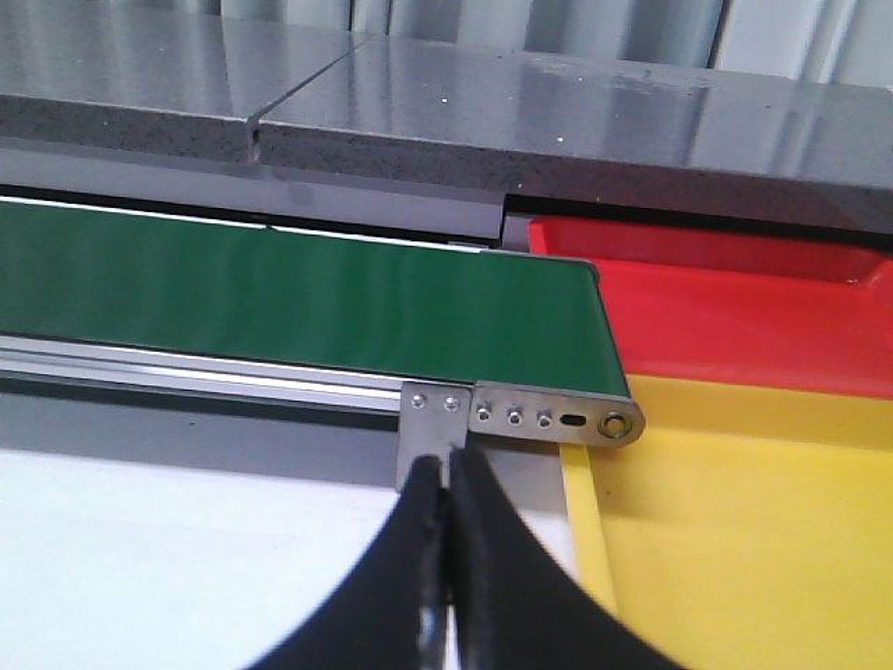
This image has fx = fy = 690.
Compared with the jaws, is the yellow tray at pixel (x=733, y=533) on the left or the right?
Right.
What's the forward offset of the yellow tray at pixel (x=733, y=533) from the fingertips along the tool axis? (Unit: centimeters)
Roughly 18.8 centimeters.
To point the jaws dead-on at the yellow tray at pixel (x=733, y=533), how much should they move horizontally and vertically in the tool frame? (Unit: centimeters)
14.0 centimeters to the right and 15.0 centimeters down.
